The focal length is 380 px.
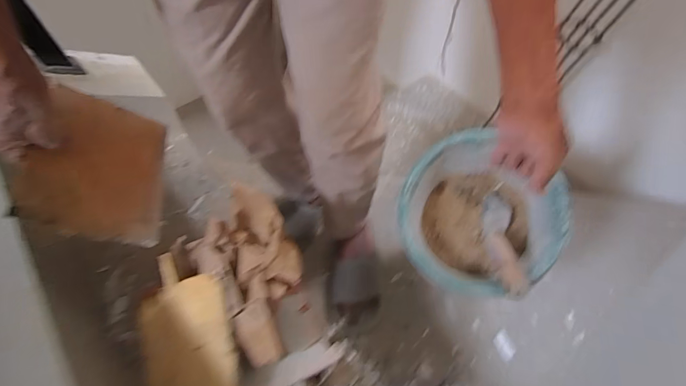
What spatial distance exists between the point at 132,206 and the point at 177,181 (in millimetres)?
239

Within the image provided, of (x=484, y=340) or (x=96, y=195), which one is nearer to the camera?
(x=96, y=195)

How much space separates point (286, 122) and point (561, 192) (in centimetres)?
45.5

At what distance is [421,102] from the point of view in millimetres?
1335

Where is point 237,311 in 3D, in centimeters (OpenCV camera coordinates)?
(-14.5, 16.3, 52.8)

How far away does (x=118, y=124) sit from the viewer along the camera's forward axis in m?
0.565

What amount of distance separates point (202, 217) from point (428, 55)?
0.941 meters

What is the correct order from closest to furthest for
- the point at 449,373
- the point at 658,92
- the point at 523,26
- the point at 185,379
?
the point at 523,26 → the point at 185,379 → the point at 449,373 → the point at 658,92

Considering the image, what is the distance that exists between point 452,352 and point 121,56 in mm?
892

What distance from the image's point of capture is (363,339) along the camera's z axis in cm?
76.1

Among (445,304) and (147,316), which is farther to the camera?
(445,304)

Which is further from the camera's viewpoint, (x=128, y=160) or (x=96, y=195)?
(x=128, y=160)

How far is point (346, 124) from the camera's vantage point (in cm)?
48.0

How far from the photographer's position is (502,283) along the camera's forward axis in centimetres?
57.7

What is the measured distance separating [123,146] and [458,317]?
2.218ft

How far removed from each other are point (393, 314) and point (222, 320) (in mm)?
385

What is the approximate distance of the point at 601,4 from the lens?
78.0 cm

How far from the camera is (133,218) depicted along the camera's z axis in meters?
0.490

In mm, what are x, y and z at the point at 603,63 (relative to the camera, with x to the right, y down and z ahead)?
(633, -313, 931)

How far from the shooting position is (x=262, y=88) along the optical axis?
0.528 meters

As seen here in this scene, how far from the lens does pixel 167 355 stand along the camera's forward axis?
0.533m

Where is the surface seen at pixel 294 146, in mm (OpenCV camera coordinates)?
(-86, -81, 675)

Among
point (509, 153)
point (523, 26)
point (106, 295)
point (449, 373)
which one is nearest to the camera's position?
point (523, 26)
